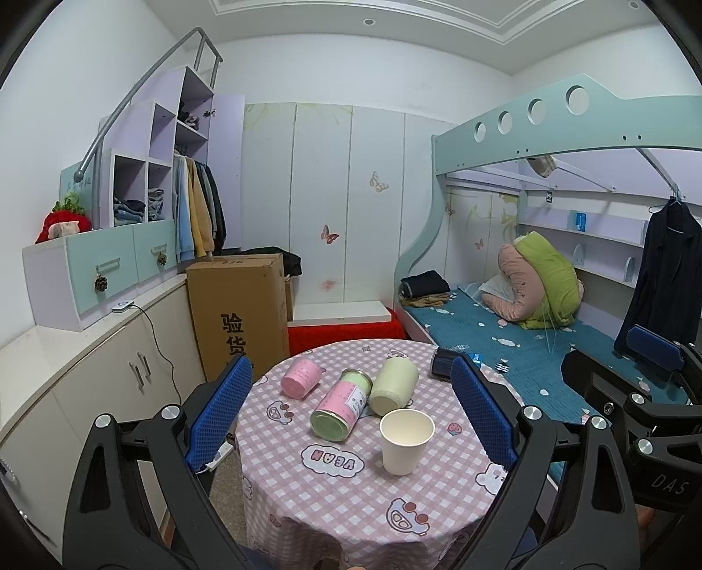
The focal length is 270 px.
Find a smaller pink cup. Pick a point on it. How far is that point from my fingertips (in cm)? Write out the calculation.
Where the fingertips would meet: at (351, 352), depth ~ 13.1 cm
Smaller pink cup: at (302, 377), depth ~ 49.7 cm
Ahead = object depth - fingertip depth = 49.7 - 13.1 = 36.6 cm
Right of the fingertips ~ -9.7 cm
Down from the fingertips ~ 15.2 cm
Total distance = sqrt(ahead**2 + right**2 + down**2) = sqrt(36.6**2 + (-9.7)**2 + 15.2**2) = 40.8 cm
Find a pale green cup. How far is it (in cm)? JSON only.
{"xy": [394, 384], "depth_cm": 45.1}
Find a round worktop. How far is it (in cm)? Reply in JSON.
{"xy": [351, 504], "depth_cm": 27.0}
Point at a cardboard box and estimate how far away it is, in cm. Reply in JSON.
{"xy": [239, 307], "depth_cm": 117.7}
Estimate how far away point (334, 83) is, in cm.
161.1
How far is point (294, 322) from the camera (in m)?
1.665
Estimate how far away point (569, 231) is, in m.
1.403
